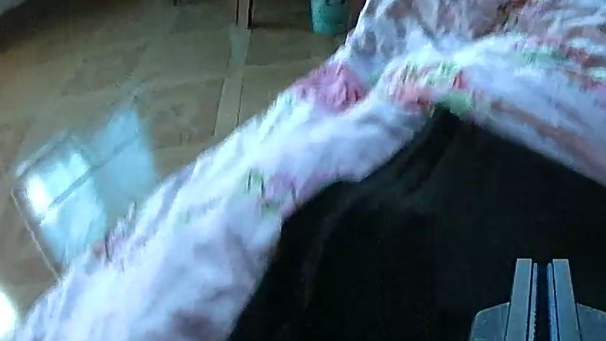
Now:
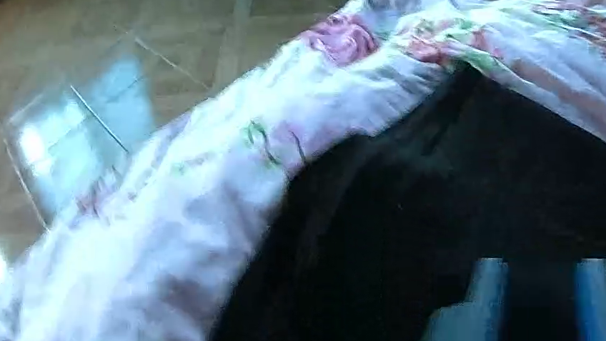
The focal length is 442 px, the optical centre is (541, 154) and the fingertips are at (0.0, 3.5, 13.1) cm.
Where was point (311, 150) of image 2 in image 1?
[302, 196]
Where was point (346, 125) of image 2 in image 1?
[335, 171]
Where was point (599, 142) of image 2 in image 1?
[577, 174]
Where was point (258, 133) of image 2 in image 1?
[256, 181]
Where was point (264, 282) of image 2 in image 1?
[266, 317]
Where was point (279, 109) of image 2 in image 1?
[273, 158]
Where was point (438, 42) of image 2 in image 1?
[420, 87]
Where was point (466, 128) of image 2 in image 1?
[449, 169]
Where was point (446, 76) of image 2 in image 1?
[427, 121]
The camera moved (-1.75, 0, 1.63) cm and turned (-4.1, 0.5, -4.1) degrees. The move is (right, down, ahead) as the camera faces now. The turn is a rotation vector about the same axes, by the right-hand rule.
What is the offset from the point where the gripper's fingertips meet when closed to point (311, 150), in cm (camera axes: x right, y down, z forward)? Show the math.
In image 1: (302, 196)
Lens distortion: too large to triangulate
Depth ~ 19.7 cm
Right of the camera ~ -11.4 cm
Down from the camera ~ -0.2 cm
From the fingertips = (right, down, depth) - fingertips = (-11.4, -0.2, 19.7) - (0.0, 3.5, 13.1) = (-11.4, -3.7, 6.6) cm
If I closed now, would that point be between the fingertips? no
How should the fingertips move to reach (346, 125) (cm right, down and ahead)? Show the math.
In image 1: (335, 171)
Lens distortion: too large to triangulate
Depth ~ 21.9 cm
Right of the camera ~ -10.4 cm
Down from the camera ~ -1.6 cm
From the fingertips = (right, down, depth) - fingertips = (-10.4, -1.6, 21.9) - (0.0, 3.5, 13.1) = (-10.4, -5.1, 8.8) cm
If I closed now, would that point be between the fingertips? no
